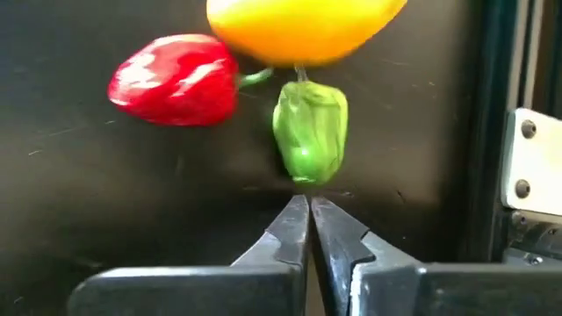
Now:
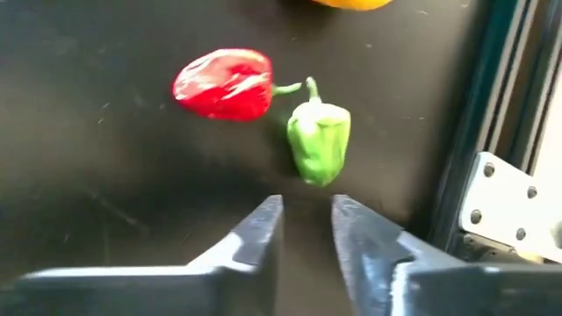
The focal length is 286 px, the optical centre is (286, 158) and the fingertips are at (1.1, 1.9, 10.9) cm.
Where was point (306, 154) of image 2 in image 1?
[297, 146]
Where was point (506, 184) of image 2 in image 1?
[553, 143]
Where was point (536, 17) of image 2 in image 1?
out of view
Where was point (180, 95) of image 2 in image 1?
[118, 99]
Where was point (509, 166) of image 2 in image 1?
[553, 119]
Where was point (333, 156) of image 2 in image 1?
[329, 145]
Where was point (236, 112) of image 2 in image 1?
[197, 112]
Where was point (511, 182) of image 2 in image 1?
[558, 138]
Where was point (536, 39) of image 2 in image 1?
out of view
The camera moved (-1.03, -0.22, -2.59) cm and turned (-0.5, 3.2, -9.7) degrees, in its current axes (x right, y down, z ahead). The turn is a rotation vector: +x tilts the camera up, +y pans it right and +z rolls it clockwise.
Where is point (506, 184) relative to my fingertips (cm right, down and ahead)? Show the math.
In image 1: (553, 143)
Lens distortion: small
With the camera's turn undone = (553, 143) rotated by (0.5, -3.2, 9.7) degrees = (524, 183)
Parallax in x = 524 - 506 = 18 px
Pixels from centre = 524 - 286 = 238 px
Depth = (focal length * move right - pixels from centre * move ahead) / parallax = (286 * (-1.03) - 238 * (-2.59)) / 18 = (-294.58 - (-616.42)) / 18 = 321.84 / 18 = 17.9 cm
Right of the camera = (x - centre x) * depth / focal length = (506 - 286) * 17.9 / 286 = 13.8 cm
Down from the camera = (y - centre y) * depth / focal length = (184 - 158) * 17.9 / 286 = 1.6 cm
From the fingertips = (right, down, depth) - fingertips = (13.8, 1.6, 17.9) - (1.1, 1.9, 10.9) = (12.7, -0.3, 7.0) cm
Between the fingers? no
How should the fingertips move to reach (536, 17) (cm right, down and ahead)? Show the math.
In image 1: out of view, so can't triangulate
Depth by eye ≈ 20.0 cm
Right of the camera ≈ 17.6 cm
Down from the camera ≈ -10.0 cm
From the fingertips = (right, down, depth) - fingertips = (17.6, -10.0, 20.0) - (1.1, 1.9, 10.9) = (16.5, -11.9, 9.1) cm
Between the fingers? no
